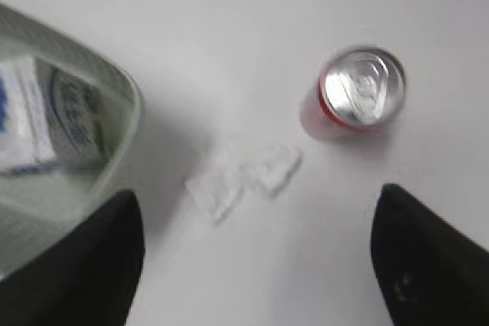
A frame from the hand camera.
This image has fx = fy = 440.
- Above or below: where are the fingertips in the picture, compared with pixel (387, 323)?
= above
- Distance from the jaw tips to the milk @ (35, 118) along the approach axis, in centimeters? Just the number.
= 18.3
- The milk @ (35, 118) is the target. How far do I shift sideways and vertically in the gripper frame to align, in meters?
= 0.147 left and 0.043 down
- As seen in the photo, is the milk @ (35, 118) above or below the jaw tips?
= above
